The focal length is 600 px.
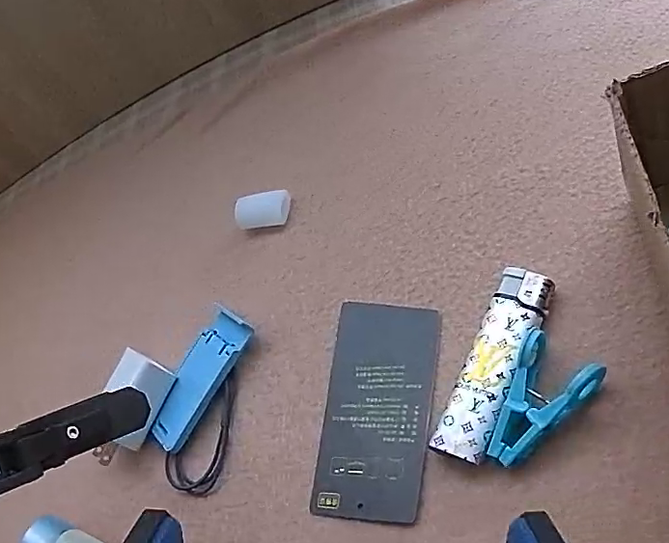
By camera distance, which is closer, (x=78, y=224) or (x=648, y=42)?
(x=648, y=42)

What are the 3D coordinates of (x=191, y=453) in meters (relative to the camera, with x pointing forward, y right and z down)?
(0.283, -0.072, 0.090)

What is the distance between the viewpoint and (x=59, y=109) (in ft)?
1.72

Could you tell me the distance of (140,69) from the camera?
49.3 cm

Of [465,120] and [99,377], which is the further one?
[99,377]

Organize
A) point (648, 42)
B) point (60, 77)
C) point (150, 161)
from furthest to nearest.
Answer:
1. point (60, 77)
2. point (150, 161)
3. point (648, 42)

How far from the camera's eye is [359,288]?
0.28m

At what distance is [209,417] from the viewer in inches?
11.37

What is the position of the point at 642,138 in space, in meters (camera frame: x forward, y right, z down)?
(0.209, 0.120, -0.056)

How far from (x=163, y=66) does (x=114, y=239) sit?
0.17 metres

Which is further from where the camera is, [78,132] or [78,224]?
[78,132]

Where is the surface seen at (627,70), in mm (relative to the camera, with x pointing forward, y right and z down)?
(272, 149, -110)

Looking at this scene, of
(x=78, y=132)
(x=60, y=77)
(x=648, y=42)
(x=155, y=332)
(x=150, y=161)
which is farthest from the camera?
(x=78, y=132)

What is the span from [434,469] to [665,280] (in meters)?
0.11

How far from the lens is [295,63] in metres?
0.41

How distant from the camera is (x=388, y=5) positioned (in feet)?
1.32

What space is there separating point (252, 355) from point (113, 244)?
7.07 inches

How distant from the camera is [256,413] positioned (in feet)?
0.91

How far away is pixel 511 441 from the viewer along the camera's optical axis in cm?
20.7

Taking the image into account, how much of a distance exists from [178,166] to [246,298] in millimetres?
151

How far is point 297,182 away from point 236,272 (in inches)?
2.46

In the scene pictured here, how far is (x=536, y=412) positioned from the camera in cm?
20.0

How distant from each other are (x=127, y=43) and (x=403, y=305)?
0.37m
